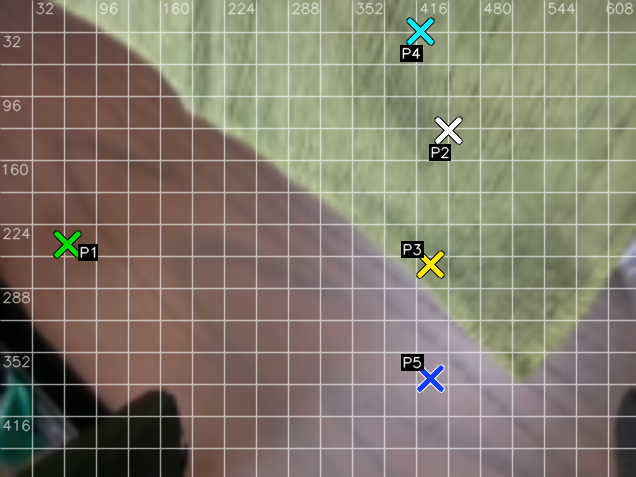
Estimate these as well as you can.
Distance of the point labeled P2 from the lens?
Approximately 6.0in.
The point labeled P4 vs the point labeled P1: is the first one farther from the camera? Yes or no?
No.
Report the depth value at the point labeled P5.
Approximately 7.3in.
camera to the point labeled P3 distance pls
Approximately 6.6in.
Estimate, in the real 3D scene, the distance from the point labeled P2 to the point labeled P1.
Approximately 9.9in.
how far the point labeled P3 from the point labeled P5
Approximately 1.6in.
